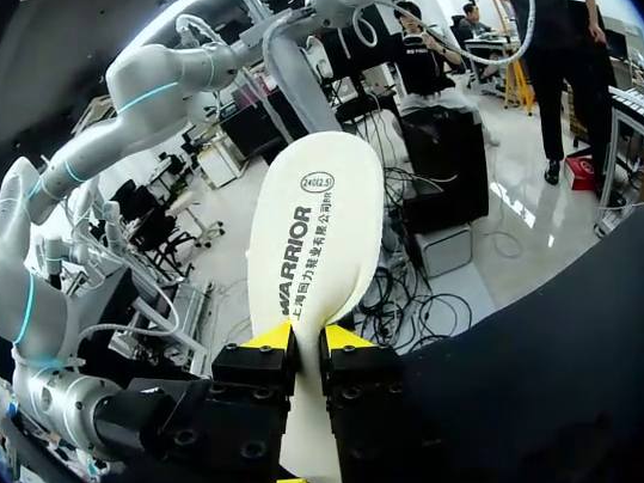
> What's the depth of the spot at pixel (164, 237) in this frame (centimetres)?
216.5 cm
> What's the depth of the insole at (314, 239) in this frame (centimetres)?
12.6 cm
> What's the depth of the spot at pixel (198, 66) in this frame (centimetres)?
40.7 cm
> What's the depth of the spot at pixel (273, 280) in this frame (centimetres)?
12.7 cm
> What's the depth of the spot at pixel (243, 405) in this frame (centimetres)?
6.6 cm
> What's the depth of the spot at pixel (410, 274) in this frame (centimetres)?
108.6 cm
